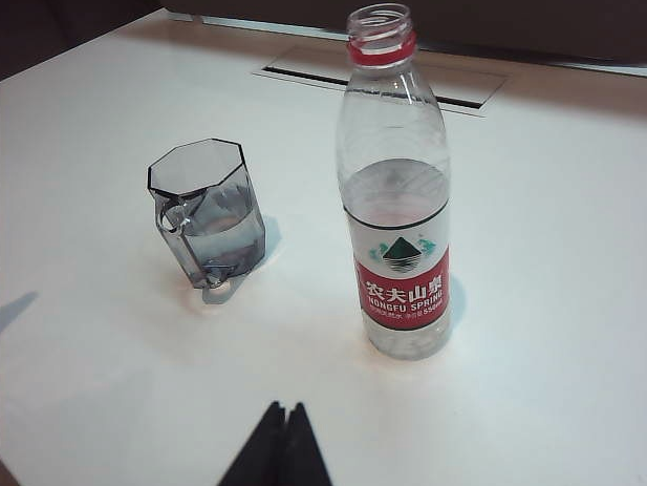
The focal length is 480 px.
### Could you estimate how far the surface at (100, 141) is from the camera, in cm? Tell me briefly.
Looking through the camera, the surface at (100, 141) is about 69.5 cm away.

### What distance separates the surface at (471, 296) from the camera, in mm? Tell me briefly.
The surface at (471, 296) has a depth from the camera of 376 mm.

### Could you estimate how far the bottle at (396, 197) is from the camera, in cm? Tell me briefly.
The depth of the bottle at (396, 197) is 23.9 cm.

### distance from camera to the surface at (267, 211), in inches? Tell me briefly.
The estimated depth of the surface at (267, 211) from the camera is 19.8 in.

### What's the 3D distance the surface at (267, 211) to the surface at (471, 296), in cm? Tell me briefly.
The distance from the surface at (267, 211) to the surface at (471, 296) is 23.0 cm.

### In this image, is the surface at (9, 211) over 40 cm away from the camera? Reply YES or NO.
YES

